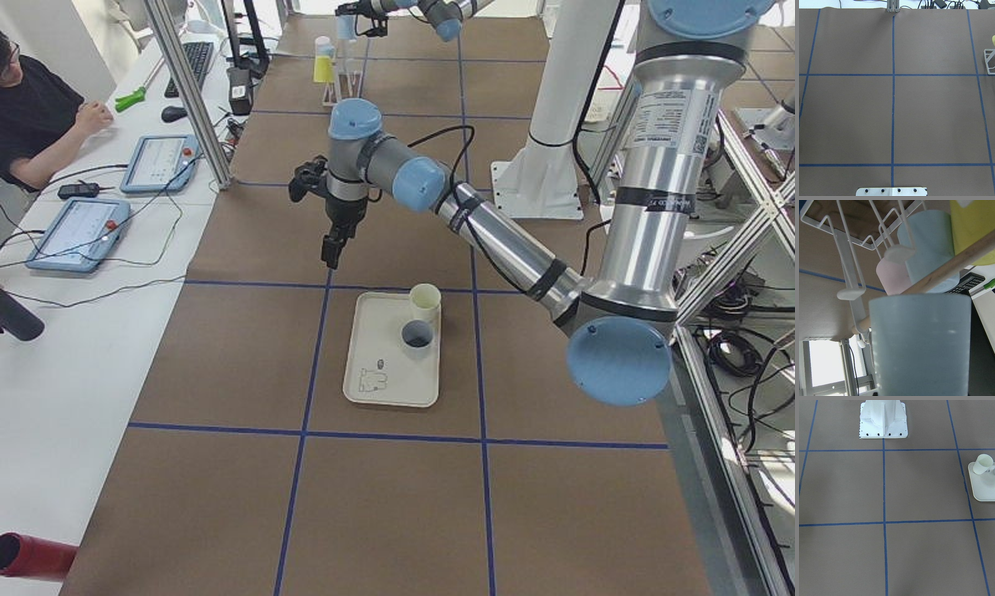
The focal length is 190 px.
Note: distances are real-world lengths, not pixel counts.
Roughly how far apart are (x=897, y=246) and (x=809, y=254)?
0.843 ft

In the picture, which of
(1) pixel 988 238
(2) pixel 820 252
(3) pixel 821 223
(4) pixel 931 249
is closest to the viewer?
(1) pixel 988 238

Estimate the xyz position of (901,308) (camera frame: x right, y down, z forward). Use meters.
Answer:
(0.002, 0.005, 0.099)

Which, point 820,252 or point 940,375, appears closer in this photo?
point 940,375

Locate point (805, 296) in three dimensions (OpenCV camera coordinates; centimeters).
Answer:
(-21.9, -0.3, 46.0)

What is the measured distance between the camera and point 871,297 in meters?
0.554

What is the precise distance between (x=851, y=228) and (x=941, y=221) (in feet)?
0.534

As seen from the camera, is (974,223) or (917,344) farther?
(974,223)

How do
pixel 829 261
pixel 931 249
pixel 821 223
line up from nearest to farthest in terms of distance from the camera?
pixel 931 249 < pixel 821 223 < pixel 829 261

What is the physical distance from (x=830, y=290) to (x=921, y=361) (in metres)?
0.411

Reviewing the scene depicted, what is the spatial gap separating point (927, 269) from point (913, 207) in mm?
142

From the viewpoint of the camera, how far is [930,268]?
20.9cm

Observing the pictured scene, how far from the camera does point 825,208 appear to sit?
0.889 ft

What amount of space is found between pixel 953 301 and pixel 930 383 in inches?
1.78

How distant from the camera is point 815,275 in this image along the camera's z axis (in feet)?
1.312

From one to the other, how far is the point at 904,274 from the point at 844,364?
0.636m

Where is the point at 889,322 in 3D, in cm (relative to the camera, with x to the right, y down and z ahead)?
(-0.4, 1.3, 10.3)

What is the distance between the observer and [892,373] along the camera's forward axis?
0.341 ft

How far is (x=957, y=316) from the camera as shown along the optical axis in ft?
0.338

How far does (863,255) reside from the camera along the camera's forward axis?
384mm

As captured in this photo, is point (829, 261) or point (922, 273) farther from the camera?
point (829, 261)

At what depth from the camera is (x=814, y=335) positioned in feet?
2.297

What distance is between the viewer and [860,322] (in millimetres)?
241
